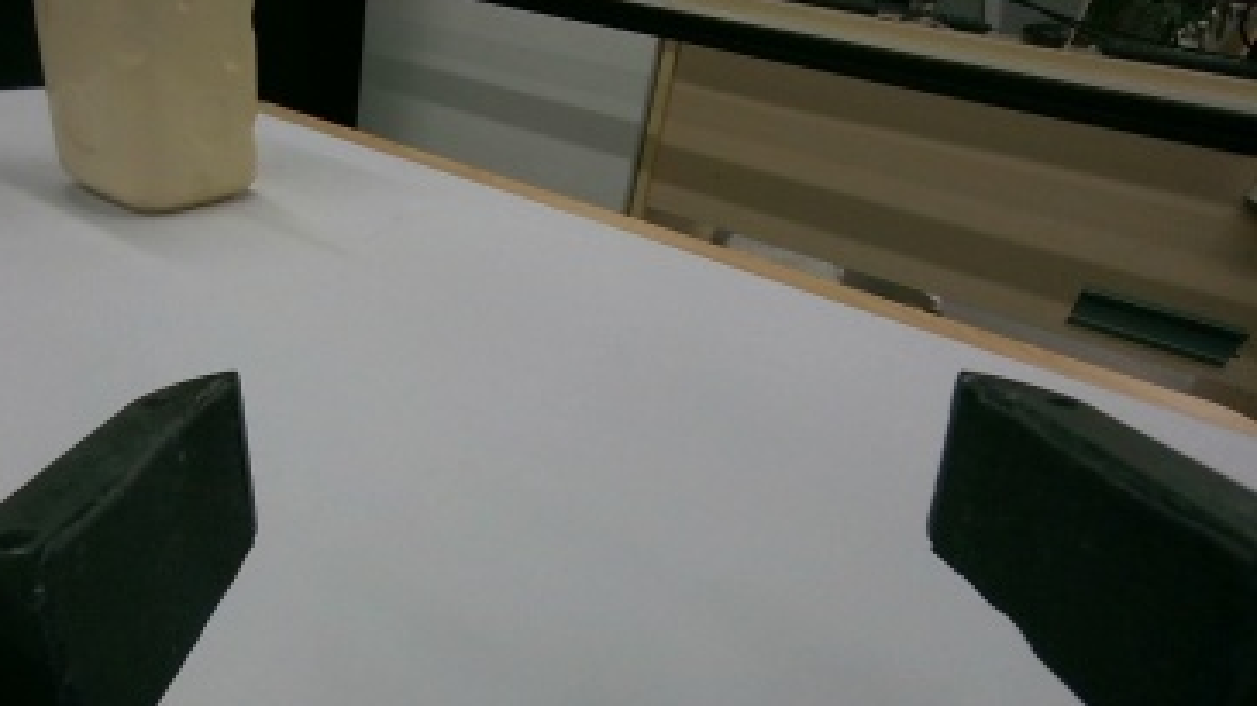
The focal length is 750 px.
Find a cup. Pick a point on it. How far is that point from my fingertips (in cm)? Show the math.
Where the fingertips would meet: at (584, 397), depth ~ 11.2 cm
Cup: at (149, 80), depth ~ 34.9 cm
Forward = object depth - fingertip depth = 34.9 - 11.2 = 23.7 cm
Right of the fingertips ~ -18.5 cm
Down from the fingertips ~ -13.5 cm
Distance = sqrt(forward**2 + right**2 + down**2) = sqrt(23.7**2 + (-18.5)**2 + (-13.5)**2) = 33.0 cm
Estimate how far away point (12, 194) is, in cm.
38.2
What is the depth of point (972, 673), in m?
0.191
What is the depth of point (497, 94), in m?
1.660
